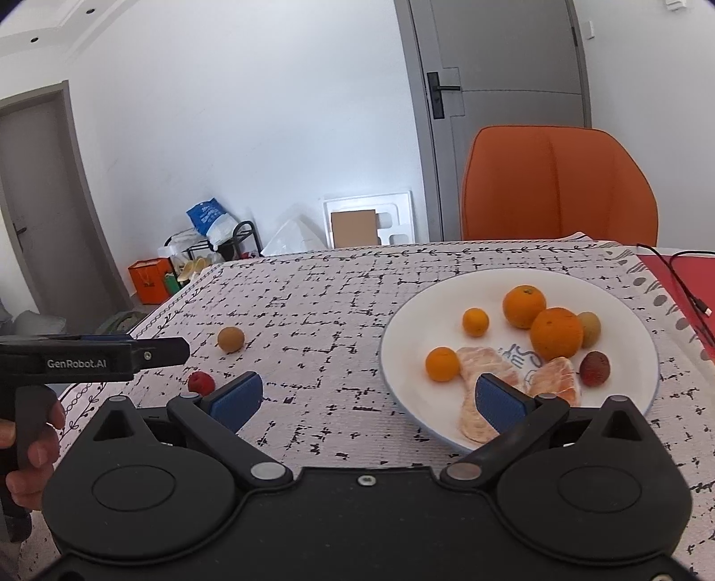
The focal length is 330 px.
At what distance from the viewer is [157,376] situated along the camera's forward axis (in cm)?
29.0

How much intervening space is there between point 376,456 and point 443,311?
5.46 inches

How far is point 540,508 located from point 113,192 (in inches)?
116.91

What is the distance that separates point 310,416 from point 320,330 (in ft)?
0.340

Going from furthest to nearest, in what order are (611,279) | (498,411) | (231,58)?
(231,58) > (611,279) > (498,411)

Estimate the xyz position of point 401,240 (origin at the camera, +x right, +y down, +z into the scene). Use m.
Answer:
(0.177, -0.286, 1.712)

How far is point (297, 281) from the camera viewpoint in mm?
434

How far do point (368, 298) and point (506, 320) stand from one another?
0.488 ft

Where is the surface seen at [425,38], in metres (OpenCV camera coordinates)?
(0.270, -1.197, 1.197)

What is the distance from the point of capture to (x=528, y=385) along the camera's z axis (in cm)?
21.3

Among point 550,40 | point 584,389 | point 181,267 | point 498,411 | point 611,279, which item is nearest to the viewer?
point 498,411

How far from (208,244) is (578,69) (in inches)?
89.21

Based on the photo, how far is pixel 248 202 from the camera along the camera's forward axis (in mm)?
1841

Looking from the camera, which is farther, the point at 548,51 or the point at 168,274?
the point at 168,274

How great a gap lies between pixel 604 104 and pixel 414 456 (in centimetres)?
161.4

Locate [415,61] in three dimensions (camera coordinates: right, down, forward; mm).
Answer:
(226, -1089, 1266)

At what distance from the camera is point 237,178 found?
1.780 m

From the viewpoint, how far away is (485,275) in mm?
297

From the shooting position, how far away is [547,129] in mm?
623

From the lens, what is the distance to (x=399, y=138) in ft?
4.895

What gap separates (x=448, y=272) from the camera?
1.238 ft

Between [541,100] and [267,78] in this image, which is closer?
[541,100]

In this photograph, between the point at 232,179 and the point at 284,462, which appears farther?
the point at 232,179
